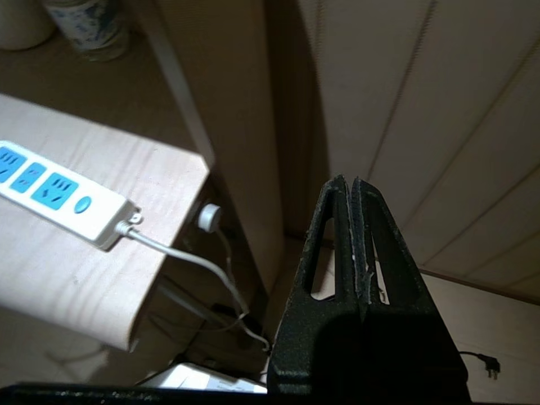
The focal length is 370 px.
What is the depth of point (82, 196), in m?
0.364
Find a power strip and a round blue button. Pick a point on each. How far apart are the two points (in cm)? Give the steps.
Power strip: pixel (12, 170), depth ≈ 37.1 cm
Round blue button: pixel (84, 203), depth ≈ 35.8 cm
Gap in the image plane ≈ 8.8 cm
Depth gap = 37.1 - 35.8 = 1.3 cm
Total distance = √(gap in the image plane² + depth gap²) = √(8.8² + 1.3²) = 8.9 cm
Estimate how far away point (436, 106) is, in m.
0.494
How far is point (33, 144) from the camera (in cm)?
41.9
